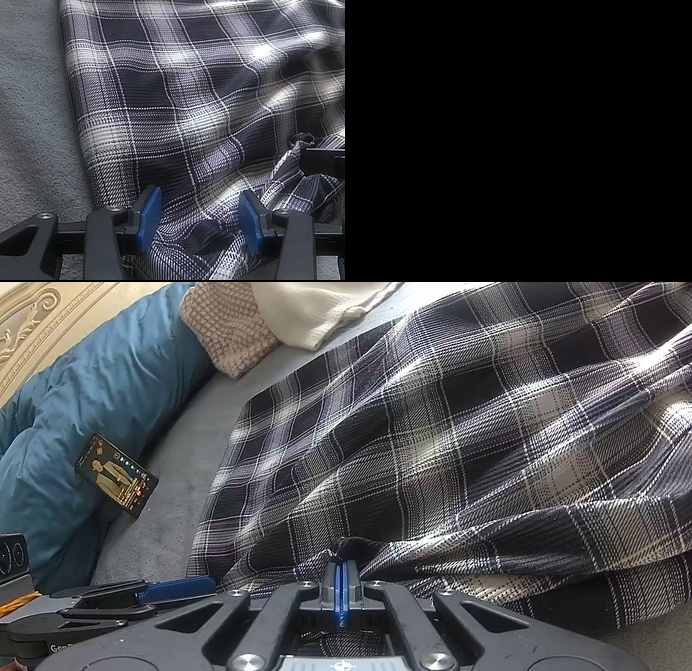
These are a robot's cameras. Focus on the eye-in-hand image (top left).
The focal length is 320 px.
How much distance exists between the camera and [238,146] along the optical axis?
186 millimetres

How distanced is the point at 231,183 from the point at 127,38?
118 millimetres

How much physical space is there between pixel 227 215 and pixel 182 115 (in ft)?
0.212

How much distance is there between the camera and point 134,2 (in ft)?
0.770

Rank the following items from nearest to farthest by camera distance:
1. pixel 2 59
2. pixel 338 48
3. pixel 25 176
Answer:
pixel 25 176, pixel 2 59, pixel 338 48

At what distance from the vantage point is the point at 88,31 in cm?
20.1

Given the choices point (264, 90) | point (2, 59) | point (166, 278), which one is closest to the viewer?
point (166, 278)

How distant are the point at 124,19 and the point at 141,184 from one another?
129mm

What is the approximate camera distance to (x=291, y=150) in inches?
8.00

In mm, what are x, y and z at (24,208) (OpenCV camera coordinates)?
(-73, 35, 144)

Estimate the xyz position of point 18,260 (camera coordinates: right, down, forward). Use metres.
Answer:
(-0.040, 0.031, 0.071)

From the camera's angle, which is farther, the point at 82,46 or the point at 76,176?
the point at 82,46

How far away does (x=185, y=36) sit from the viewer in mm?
229

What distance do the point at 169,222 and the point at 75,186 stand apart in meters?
0.051

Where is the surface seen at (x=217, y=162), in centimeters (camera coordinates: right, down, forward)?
(2.5, 1.3, 17.9)

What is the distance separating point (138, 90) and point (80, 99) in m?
0.035

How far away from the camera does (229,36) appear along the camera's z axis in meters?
0.237

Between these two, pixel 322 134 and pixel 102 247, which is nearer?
pixel 102 247

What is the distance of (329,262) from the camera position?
0.160 metres

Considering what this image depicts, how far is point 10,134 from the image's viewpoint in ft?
0.528

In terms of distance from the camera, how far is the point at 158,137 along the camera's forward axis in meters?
0.175

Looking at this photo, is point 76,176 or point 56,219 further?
point 76,176

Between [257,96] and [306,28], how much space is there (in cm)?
9.9
